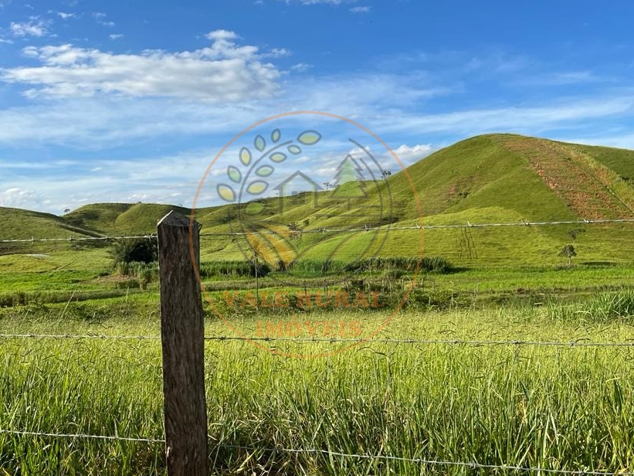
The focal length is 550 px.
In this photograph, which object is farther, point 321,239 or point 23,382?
point 321,239

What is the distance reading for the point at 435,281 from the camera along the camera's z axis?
39.2m

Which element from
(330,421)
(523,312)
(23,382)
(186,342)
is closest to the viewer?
(186,342)

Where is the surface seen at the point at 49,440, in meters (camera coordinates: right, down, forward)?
(-1.71, 1.29, 3.48)

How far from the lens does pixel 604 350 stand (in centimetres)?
487

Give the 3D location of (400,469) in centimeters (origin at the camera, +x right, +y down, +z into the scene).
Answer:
(45, 124, 297)

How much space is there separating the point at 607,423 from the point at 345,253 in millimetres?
28104

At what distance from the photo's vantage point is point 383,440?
10.6 ft

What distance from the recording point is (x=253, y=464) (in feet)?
11.1

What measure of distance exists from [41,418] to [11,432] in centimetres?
25

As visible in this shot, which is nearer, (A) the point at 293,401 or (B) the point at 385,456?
(B) the point at 385,456

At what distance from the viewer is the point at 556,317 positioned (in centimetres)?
1169

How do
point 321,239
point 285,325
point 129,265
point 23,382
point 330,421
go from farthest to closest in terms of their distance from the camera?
point 129,265 → point 321,239 → point 285,325 → point 23,382 → point 330,421

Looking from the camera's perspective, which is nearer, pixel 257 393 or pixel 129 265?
pixel 257 393

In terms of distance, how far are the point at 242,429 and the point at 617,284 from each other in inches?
1613

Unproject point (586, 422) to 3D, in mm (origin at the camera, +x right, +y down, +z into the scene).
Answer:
(1560, 1068, 3244)

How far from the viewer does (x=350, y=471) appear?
122 inches

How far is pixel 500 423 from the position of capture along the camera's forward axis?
10.5 ft

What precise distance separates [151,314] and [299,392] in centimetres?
1681

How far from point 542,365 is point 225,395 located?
2.33 metres

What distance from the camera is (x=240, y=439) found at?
11.6 feet

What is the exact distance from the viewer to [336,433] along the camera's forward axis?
332 cm

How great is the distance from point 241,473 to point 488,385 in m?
1.61
